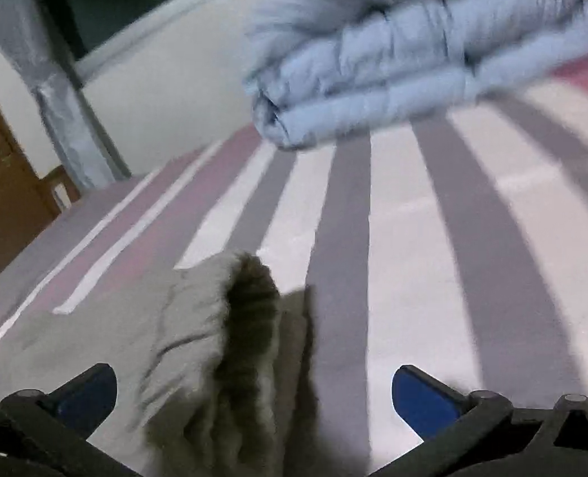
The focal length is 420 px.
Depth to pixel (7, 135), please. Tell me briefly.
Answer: It's roughly 152.8 centimeters from the lens.
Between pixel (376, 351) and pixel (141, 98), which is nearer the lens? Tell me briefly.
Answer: Pixel (376, 351), by the look of it.
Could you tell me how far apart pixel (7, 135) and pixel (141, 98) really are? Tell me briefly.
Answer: It's about 70.7 centimeters.
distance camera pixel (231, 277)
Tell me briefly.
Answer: About 19.0 centimeters.
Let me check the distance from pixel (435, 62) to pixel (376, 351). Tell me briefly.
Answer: Approximately 43.4 centimeters.
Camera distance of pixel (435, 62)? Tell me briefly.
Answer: I'd say 48.4 centimeters.
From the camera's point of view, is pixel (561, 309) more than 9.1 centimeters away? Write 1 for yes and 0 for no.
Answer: 1
